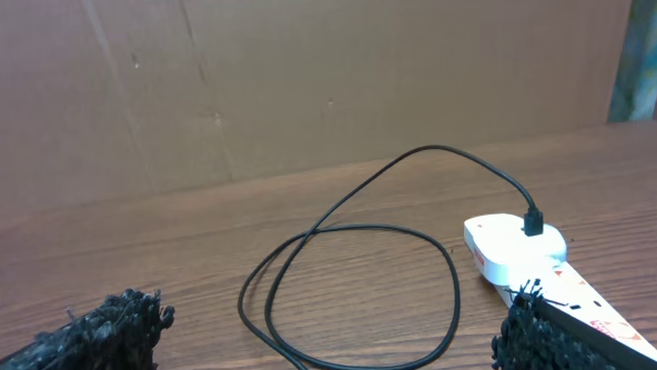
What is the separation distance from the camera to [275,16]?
534 mm

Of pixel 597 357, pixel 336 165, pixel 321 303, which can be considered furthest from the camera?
pixel 336 165

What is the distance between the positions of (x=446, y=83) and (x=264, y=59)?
0.958 feet

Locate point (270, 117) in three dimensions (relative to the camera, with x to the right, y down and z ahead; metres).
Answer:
(-0.097, -0.113, 0.602)

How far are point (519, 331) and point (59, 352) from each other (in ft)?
0.322

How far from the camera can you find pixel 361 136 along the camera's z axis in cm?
61.4

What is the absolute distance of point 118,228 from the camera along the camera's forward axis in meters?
0.620

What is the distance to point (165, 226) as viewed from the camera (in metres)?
0.586

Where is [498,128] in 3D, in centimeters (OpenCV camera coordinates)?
(28.9, -9.6, 60.3)

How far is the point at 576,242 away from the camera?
36.4cm

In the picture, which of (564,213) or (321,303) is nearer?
(321,303)

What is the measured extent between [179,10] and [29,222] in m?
0.508

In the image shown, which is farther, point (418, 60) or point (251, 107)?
point (251, 107)

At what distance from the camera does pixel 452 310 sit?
1.055 ft

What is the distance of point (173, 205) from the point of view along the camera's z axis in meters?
0.659

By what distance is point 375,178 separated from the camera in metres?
0.588

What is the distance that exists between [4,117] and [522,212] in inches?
31.95

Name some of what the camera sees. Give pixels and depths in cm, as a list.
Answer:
- strip (538, 258): 28.8 cm
- brown cardboard wall (316, 80): 57.5 cm
